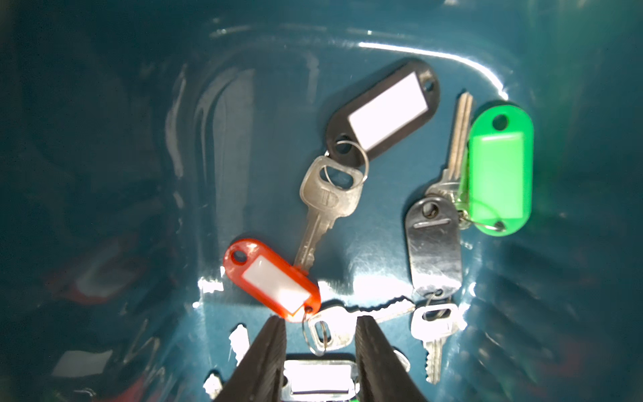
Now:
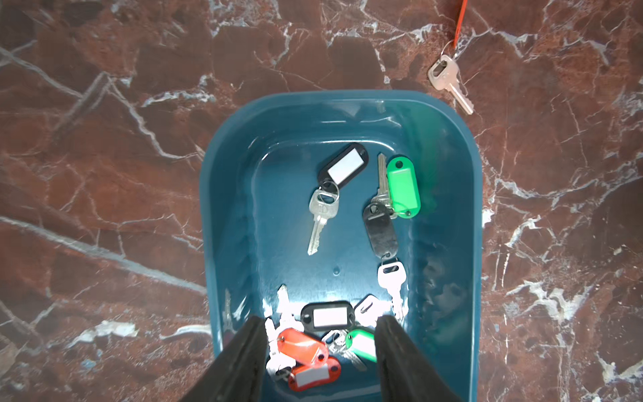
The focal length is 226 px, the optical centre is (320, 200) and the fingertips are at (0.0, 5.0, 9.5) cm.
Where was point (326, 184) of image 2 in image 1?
[342, 146]
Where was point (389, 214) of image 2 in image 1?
[458, 221]
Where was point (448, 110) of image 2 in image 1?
out of view
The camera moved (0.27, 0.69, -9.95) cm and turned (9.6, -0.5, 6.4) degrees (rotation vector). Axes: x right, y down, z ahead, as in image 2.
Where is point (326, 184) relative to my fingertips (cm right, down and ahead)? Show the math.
In image 1: (342, 146)
Lens distortion: small
With the camera's turn undone = (342, 146) rotated by (-9.6, 0.5, -6.4) degrees = (339, 183)
Parallax in x = 339 - 326 = 13 px
Pixels from centre = 339 - 320 = 19 px
Depth = (focal length * move right - pixels from centre * move ahead) / parallax = (226 * 0.27 - 19 * (-9.95)) / 13 = (61.02 - (-189.05)) / 13 = 250.07 / 13 = 19.2 cm
Right of the camera = (x - centre x) * depth / focal length = (326 - 320) * 19.2 / 226 = 0.5 cm
Down from the camera = (y - centre y) * depth / focal length = (184 - 200) * 19.2 / 226 = -1.4 cm
Offset = (right, down, depth) - fingertips = (0.5, -1.4, 19.2) - (0.0, 5.0, 9.5) = (0.5, -6.4, 9.7) cm
If I closed now, would that point be between the fingertips? no
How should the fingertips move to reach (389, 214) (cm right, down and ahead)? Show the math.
In image 1: (458, 221)
Lens distortion: small
With the camera's turn undone = (458, 221) rotated by (-9.6, 0.5, -6.4) degrees = (468, 244)
Parallax in x = 468 - 389 = 79 px
Pixels from centre = 468 - 320 = 148 px
Depth = (focal length * move right - pixels from centre * move ahead) / parallax = (226 * 0.27 - 148 * (-9.95)) / 79 = (61.02 - (-1472.6)) / 79 = 1533.62 / 79 = 19.4 cm
Right of the camera = (x - centre x) * depth / focal length = (389 - 320) * 19.4 / 226 = 5.9 cm
Down from the camera = (y - centre y) * depth / focal length = (214 - 200) * 19.4 / 226 = 1.2 cm
Offset = (right, down, depth) - fingertips = (5.9, 1.2, 19.4) - (0.0, 5.0, 9.5) = (5.9, -3.8, 9.9) cm
If I closed now, would that point be between the fingertips? no
